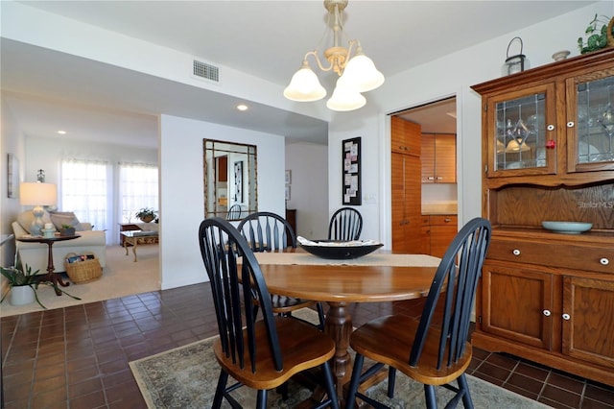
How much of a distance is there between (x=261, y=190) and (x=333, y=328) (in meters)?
3.33

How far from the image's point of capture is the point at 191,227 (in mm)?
3910

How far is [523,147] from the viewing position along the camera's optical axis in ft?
6.75

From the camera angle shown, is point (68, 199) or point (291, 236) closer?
point (291, 236)

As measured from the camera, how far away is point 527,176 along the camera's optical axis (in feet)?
6.59

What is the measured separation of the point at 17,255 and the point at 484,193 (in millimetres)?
5485

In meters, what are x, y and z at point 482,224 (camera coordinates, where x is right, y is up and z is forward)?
(0.64, -0.07, 1.08)

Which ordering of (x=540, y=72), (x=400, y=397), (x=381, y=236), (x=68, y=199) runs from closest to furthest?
(x=400, y=397)
(x=540, y=72)
(x=381, y=236)
(x=68, y=199)

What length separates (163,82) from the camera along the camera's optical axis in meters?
2.68

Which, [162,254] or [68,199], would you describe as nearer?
[162,254]

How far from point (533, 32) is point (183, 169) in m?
3.81

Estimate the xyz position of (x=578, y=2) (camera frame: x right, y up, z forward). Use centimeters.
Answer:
(188, 140, 204)

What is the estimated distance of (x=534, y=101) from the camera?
1.99 m

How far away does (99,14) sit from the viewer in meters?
2.13

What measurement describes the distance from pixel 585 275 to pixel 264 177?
12.6 ft

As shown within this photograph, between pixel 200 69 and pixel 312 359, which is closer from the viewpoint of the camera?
pixel 312 359

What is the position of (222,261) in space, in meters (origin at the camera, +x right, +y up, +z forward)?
(-0.31, -0.21, 1.08)

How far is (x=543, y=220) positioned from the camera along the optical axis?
2184mm

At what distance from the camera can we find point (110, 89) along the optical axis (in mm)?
2848

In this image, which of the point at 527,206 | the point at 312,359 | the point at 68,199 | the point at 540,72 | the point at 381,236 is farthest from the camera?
the point at 68,199

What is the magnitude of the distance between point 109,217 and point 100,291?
4364 mm

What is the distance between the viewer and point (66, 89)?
2.85 meters

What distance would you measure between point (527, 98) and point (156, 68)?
9.50 ft
